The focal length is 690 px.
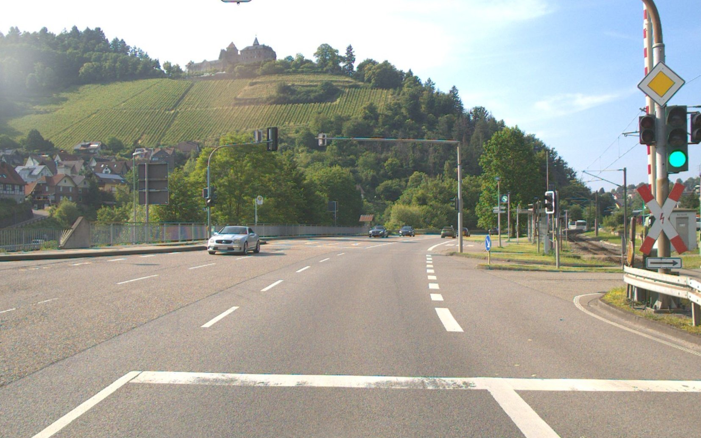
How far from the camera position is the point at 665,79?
1252 centimetres

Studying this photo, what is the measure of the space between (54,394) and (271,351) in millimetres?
2852

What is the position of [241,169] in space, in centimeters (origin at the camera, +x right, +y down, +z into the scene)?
(-1086, -463, 6815)

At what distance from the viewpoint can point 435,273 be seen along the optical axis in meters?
23.1

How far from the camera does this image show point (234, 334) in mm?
9580

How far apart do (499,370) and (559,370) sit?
26.0 inches

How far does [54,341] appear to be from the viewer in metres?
8.66

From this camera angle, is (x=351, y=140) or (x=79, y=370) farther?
(x=351, y=140)

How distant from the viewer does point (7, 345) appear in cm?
818

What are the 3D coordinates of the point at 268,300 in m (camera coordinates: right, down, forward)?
(-1.65, 1.56, 13.81)

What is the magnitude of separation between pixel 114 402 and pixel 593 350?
6022 millimetres

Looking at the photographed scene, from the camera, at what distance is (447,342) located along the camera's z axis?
30.0ft

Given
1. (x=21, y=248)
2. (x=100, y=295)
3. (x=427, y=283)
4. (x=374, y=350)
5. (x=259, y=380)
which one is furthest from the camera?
(x=21, y=248)

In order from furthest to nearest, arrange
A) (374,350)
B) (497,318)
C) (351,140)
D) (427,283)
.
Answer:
(351,140), (427,283), (497,318), (374,350)

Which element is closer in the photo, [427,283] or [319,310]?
[319,310]

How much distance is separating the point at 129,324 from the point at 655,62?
9500 mm

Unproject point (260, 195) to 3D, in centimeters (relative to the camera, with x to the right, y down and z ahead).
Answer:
(-879, -215, 6689)

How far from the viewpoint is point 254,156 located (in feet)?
218

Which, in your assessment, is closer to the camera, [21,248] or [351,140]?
[21,248]

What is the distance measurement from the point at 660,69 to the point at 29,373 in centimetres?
1131

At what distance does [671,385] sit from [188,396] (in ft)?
15.5

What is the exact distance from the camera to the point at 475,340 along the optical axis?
9.48m

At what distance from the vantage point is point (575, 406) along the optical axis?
588 cm
